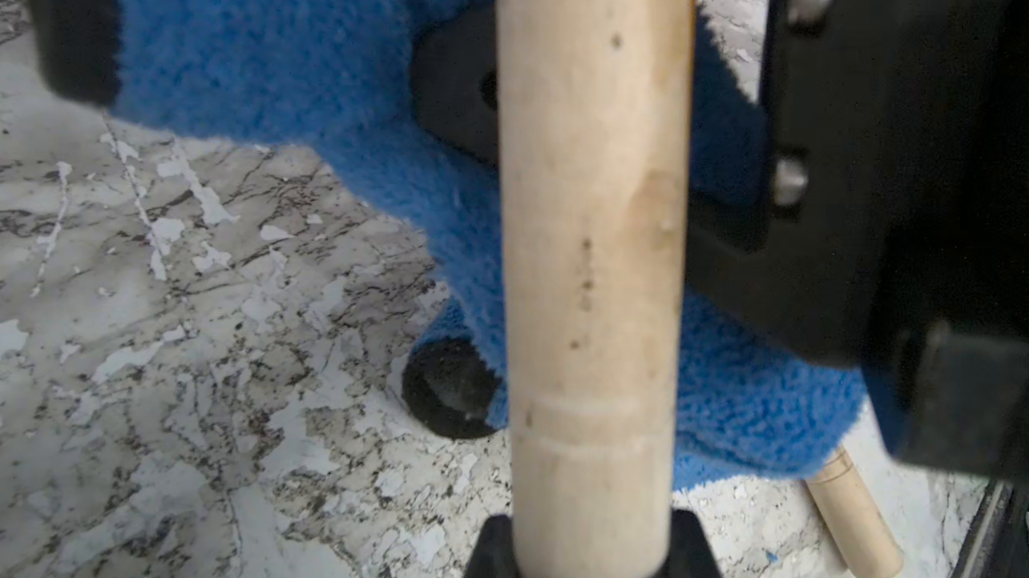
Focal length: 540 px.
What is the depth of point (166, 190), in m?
0.173
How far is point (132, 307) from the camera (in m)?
0.157
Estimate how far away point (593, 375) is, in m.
0.061
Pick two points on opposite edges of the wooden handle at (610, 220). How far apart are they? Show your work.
True size ≈ 2.1 cm
Endpoints: (503, 220), (684, 220)
Size in pixels = 684 - 503 = 181 px
